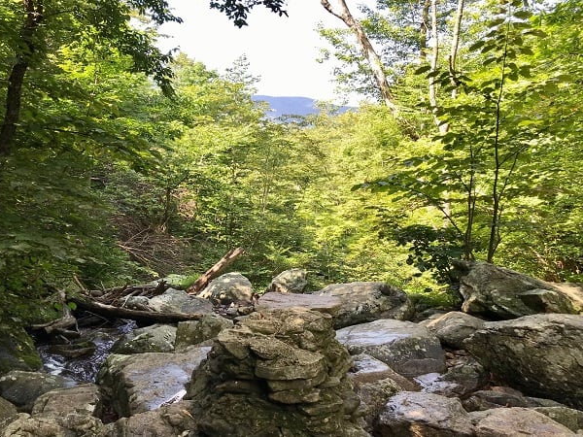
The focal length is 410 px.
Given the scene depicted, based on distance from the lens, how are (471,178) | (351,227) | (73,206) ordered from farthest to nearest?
(351,227)
(471,178)
(73,206)

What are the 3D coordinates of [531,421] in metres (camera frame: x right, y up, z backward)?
(1.64, -1.40, -2.98)

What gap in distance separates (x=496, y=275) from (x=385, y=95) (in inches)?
284

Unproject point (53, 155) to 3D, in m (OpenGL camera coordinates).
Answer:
(-2.84, 0.75, -4.69)

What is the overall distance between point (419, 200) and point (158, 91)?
12.2 meters

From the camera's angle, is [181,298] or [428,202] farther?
[181,298]

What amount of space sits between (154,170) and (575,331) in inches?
182

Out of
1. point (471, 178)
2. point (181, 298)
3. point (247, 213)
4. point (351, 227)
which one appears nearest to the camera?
point (471, 178)

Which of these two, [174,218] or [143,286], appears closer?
[143,286]

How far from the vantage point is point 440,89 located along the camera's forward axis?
9954 millimetres

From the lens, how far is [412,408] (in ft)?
10.2

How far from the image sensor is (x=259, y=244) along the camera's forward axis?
17.9 meters

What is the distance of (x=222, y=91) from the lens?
22.8 meters

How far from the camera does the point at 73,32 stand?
549cm

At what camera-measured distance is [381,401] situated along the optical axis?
333 cm

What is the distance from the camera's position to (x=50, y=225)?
4.28 m

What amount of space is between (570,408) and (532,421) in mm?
1172

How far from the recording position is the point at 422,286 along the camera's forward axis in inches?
439

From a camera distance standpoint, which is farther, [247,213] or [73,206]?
[247,213]

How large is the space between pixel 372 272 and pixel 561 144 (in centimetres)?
781

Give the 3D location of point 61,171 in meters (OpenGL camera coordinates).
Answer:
(-2.38, 0.49, -4.06)

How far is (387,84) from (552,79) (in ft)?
22.6

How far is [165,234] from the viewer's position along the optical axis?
17.0 m
